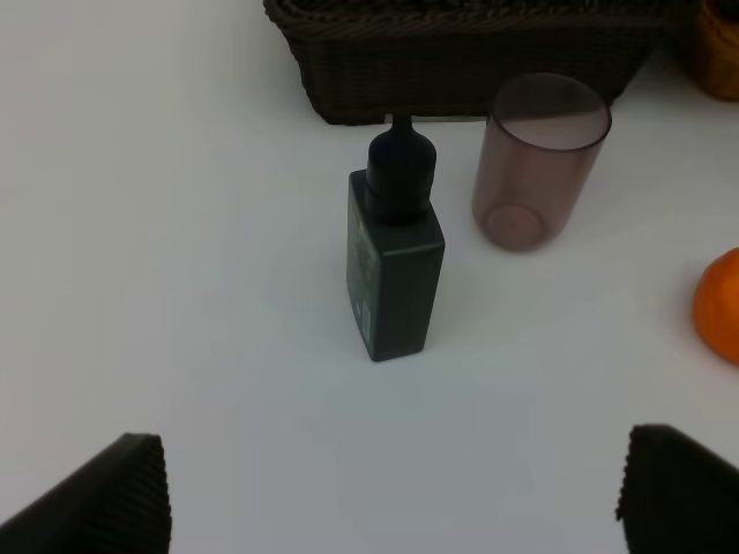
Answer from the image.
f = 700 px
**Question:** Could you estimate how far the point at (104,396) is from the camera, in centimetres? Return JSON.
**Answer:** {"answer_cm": 39.0}

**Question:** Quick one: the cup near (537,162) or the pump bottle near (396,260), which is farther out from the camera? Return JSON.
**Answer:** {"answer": "cup"}

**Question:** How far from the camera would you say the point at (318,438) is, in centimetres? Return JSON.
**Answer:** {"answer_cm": 38.2}

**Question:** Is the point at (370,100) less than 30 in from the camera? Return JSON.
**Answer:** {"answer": true}

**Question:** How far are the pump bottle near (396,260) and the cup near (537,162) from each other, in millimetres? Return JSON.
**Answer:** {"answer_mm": 112}

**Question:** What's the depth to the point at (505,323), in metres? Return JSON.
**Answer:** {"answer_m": 0.433}

